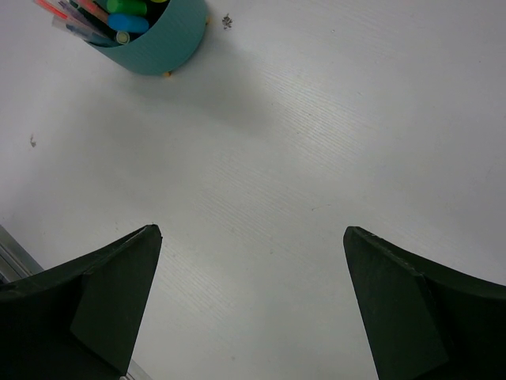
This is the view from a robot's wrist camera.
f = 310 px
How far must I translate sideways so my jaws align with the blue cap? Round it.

left 14 cm

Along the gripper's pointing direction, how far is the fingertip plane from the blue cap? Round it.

25 cm

